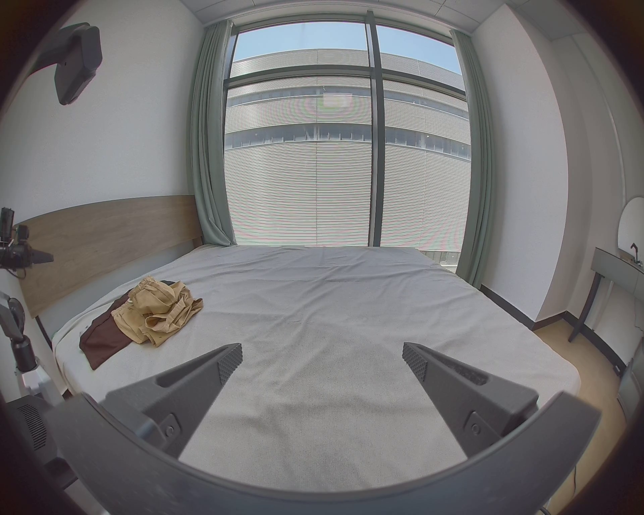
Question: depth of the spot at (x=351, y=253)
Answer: 124.6cm

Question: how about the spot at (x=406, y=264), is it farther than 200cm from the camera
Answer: no

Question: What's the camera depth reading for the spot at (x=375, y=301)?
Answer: 64.3cm

